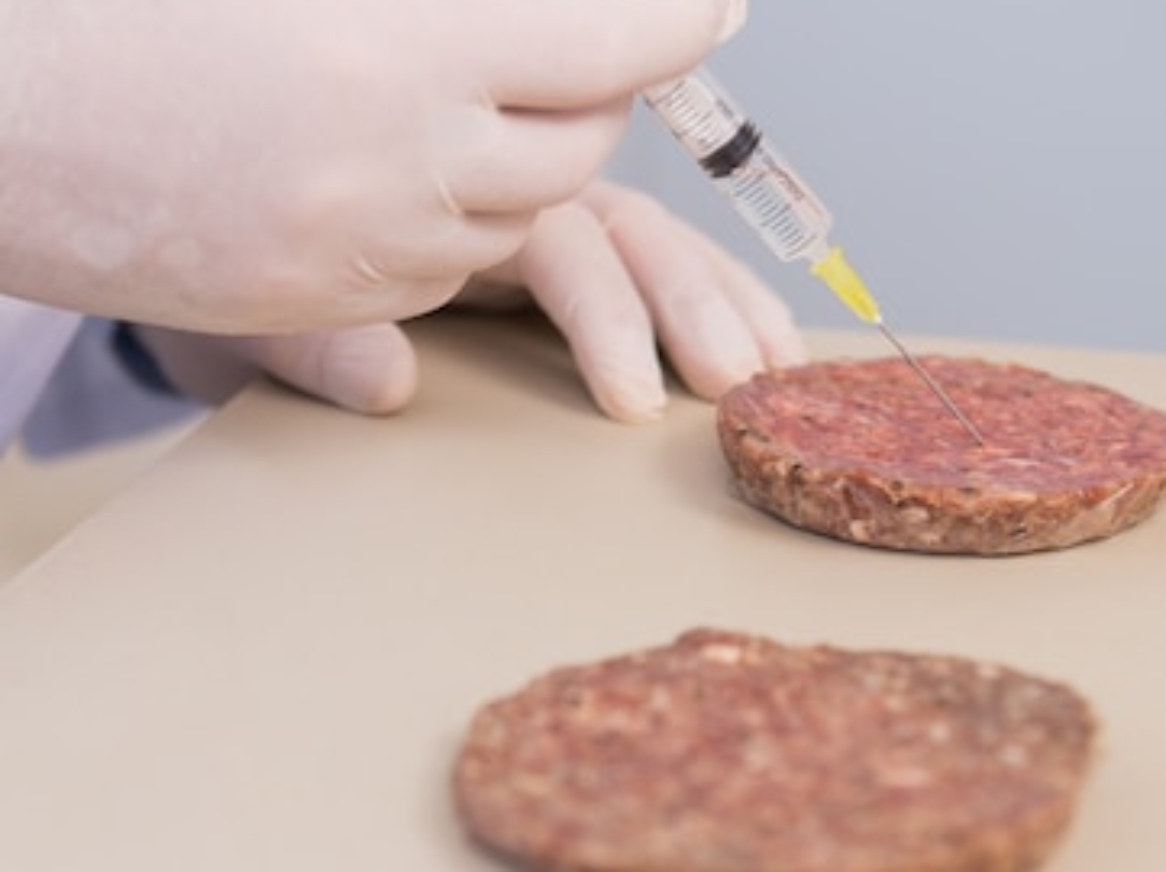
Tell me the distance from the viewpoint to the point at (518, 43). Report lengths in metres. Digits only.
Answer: 0.575
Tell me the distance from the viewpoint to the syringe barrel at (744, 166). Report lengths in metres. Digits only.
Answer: 0.633
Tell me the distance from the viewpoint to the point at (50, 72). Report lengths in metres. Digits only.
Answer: 0.561
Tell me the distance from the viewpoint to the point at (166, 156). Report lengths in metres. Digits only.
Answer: 0.569
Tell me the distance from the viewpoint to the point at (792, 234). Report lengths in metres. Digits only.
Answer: 0.639
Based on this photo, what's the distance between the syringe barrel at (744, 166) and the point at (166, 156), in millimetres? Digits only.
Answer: 116
